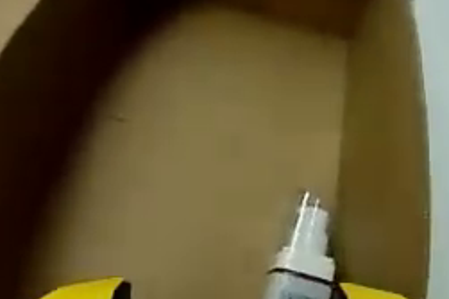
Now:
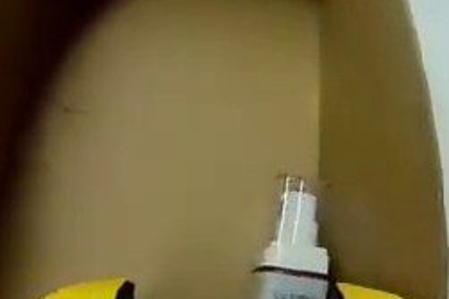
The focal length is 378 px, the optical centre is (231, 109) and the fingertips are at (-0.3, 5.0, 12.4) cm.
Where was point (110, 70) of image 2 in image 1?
[156, 87]
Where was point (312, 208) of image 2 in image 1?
[323, 222]
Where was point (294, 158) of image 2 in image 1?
[315, 176]
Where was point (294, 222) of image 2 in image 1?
[306, 233]
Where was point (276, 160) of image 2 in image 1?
[298, 177]
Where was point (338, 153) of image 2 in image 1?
[354, 175]
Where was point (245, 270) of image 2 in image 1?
[259, 271]
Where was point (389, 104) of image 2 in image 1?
[397, 135]
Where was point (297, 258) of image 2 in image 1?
[307, 264]
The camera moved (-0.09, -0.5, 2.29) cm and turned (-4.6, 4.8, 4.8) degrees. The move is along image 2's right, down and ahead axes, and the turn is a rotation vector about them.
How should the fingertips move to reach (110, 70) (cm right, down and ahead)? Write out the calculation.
Match in image 1: (156, 87)
Lens distortion: small
Without the rotation = (156, 87) rotated by (4.6, -4.8, -4.8) degrees = (119, 63)
Shift in x = 119 - 110 = 9 px, too small to triangulate
Depth ≈ 19.1 cm
Right of the camera ≈ -6.4 cm
Down from the camera ≈ -2.0 cm
From the fingertips = (right, down, depth) - fingertips = (-6.4, -2.0, 19.1) - (-0.3, 5.0, 12.4) = (-6.1, -7.0, 6.7) cm
Between the fingers? no
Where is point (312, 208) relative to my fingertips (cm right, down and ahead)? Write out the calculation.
Match in image 1: (323, 222)
Lens distortion: too large to triangulate
Depth ≈ 15.5 cm
Right of the camera ≈ 3.4 cm
Down from the camera ≈ 4.2 cm
From the fingertips = (right, down, depth) - fingertips = (3.4, 4.2, 15.5) - (-0.3, 5.0, 12.4) = (3.7, -0.8, 3.1) cm
Between the fingers? no
